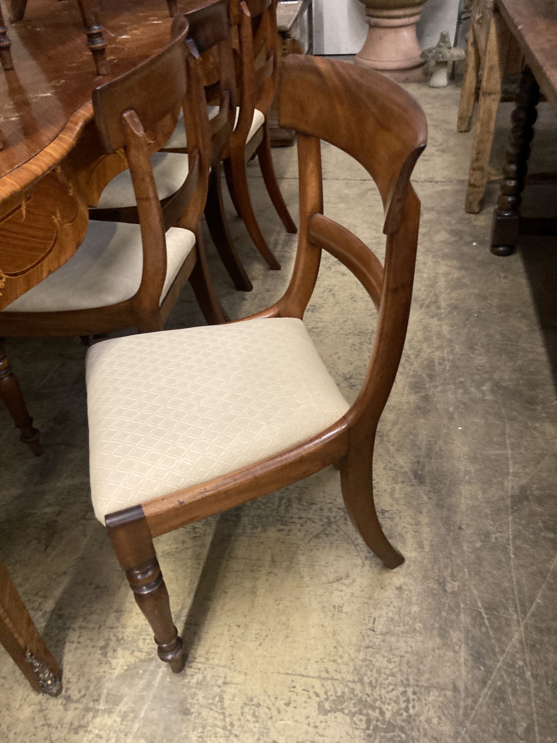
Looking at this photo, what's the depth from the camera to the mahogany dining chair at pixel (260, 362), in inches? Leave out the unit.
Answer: 59.1
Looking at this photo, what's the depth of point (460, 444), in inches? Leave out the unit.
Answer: 75.1
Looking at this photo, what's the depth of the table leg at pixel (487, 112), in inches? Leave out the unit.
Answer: 99.7
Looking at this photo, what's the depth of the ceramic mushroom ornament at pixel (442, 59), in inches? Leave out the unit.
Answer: 146.6
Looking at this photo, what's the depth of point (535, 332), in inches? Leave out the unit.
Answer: 86.0
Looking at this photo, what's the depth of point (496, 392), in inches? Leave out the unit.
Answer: 79.5
